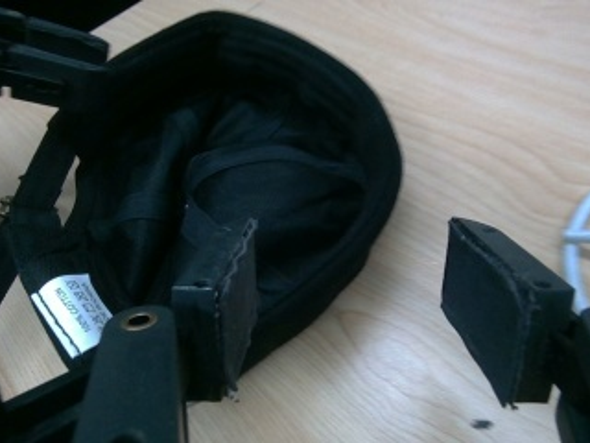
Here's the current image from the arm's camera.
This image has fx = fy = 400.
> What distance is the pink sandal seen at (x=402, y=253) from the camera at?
pink sandal not found
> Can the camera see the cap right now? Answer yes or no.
yes
